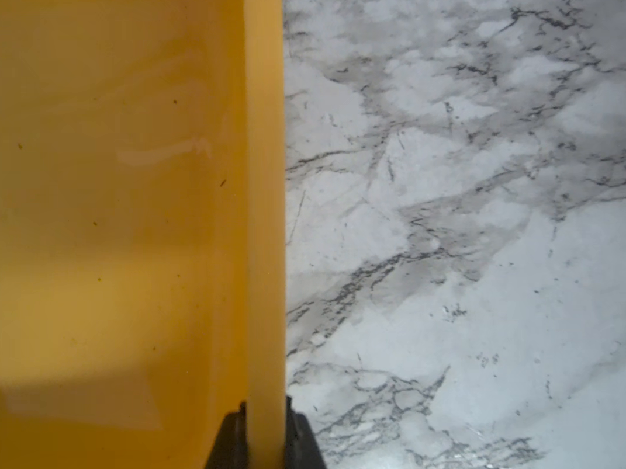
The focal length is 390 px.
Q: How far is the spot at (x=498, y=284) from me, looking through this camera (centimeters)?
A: 18.9
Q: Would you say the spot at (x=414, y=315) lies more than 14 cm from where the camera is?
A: Yes.
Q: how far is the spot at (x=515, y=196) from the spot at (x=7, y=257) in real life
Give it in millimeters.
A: 219
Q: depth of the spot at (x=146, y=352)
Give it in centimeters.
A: 16.3
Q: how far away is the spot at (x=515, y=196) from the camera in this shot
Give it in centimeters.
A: 18.7
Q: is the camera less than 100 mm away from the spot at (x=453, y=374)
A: No.
